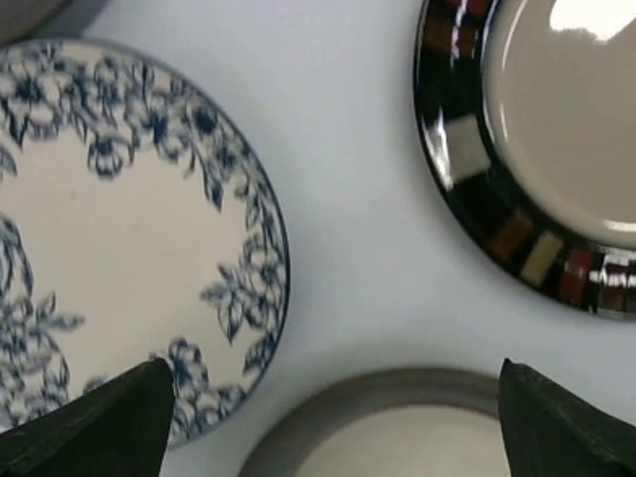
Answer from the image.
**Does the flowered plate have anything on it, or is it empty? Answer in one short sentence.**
The flowered plate is empty.

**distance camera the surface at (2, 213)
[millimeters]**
~354 mm

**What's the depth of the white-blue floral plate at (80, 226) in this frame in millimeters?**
~347 mm

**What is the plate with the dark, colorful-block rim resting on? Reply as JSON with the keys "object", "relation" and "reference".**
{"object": "plate with dark, colorful-block rim", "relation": "on", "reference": "white surface"}

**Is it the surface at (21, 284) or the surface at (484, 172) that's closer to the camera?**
the surface at (484, 172)

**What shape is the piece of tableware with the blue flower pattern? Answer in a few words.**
Round and flat

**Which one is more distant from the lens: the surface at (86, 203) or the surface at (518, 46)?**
the surface at (86, 203)

